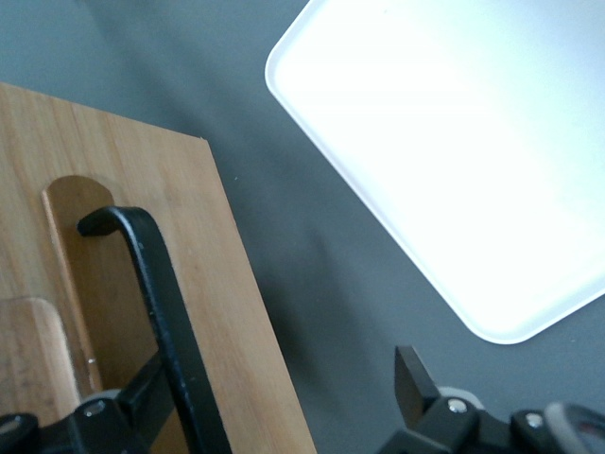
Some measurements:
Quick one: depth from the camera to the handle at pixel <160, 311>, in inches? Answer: Depth: 4.7 in.
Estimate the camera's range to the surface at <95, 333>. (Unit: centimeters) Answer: I'd estimate 15.3 cm.
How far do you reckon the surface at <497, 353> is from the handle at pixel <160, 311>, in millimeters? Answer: Roughly 321 mm.
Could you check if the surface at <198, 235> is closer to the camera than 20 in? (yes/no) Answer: yes
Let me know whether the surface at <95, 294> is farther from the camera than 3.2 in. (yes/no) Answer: yes
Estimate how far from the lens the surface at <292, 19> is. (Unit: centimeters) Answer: It's 40.4 cm away.
